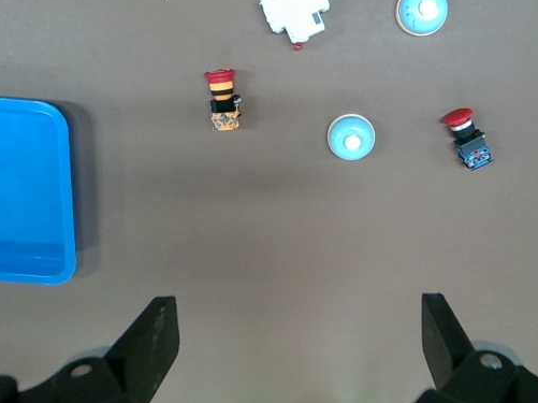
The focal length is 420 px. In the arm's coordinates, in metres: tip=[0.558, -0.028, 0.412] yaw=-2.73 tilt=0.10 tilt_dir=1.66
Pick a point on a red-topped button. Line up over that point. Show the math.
Red-topped button: at (459, 116)
Going straight down, the gripper lands at: (325, 132)
Gap right in the image ≈ 0.174 m
Gap up in the image ≈ 0.023 m
Image right, in the arm's axes = (cos(yaw), sin(yaw)) = (cos(-2.73), sin(-2.73)) = (-0.916, -0.400)
Image up, in the arm's axes = (-sin(yaw), cos(yaw)) = (0.400, -0.916)
Move = gap right · image right + gap up · image up = 0.174 · (-0.916, -0.400) + 0.023 · (0.400, -0.916) = (-0.150, -0.091) m
Target = tip + move = (0.558, -0.028) + (-0.150, -0.091) = (0.408, -0.119) m
Length of the move = √((-0.150)² + (-0.091)²) = 0.175 m
Lined up to begin with (within 0.02 m)? 0.175 ≥ 0.02, so no
